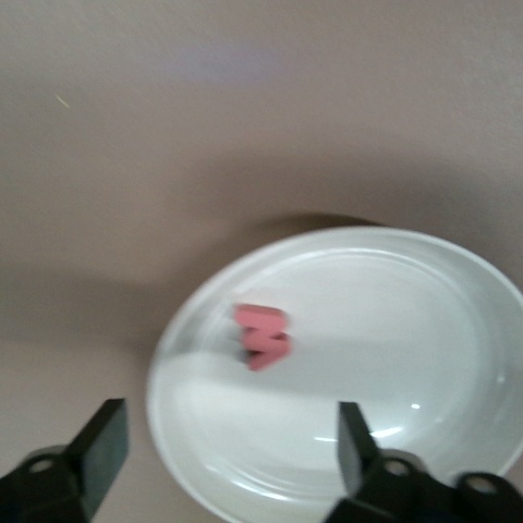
the beige plate seen at (434,317) distance along gripper axis: 5 cm
the beige plate seen at (434,317) sideways distance from gripper: 10 cm right
the beige plate seen at (434,317) vert. offset from the tool axis, wrist cam: 3 cm up
